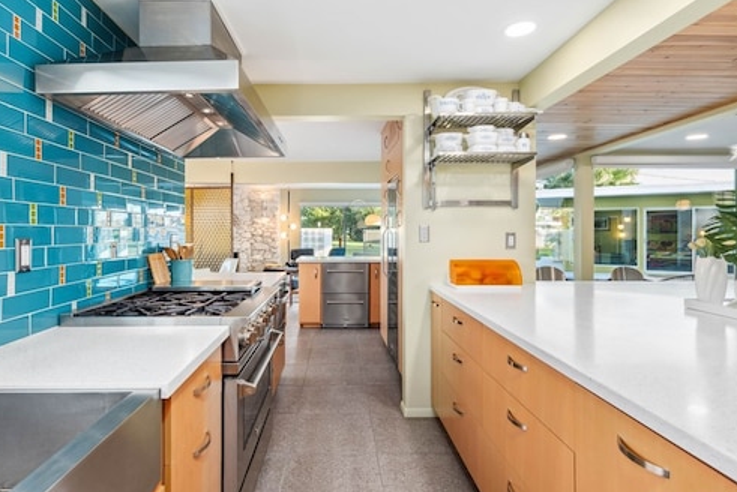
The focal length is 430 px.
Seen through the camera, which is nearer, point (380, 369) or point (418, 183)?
point (418, 183)

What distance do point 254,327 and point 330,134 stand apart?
342cm

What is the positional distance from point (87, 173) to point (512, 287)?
229cm

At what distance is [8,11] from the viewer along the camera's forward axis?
136 centimetres

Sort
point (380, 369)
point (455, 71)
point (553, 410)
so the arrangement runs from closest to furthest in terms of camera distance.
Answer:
point (553, 410)
point (455, 71)
point (380, 369)

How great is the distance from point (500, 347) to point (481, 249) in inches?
58.0

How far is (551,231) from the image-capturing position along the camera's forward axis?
24.3 feet

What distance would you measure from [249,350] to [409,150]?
6.06 ft

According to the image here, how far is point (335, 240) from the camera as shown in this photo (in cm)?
1011

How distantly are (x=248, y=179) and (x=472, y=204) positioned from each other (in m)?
4.65

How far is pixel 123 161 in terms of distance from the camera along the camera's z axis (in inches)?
83.2

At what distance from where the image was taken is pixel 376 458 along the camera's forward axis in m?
2.37

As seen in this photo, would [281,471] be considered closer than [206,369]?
No

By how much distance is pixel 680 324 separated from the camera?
1.66 m

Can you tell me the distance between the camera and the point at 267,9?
206 cm

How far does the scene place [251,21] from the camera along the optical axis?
2163 mm

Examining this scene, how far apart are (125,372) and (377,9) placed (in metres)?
1.89

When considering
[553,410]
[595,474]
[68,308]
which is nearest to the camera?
[595,474]

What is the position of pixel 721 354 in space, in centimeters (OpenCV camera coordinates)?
(96, 30, 124)

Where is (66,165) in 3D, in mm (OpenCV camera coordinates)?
(-1198, -317, 1649)

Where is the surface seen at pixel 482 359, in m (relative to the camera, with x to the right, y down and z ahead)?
(0.48, 0.49, 1.88)

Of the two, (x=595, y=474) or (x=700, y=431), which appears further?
(x=595, y=474)

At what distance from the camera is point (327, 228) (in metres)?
10.1
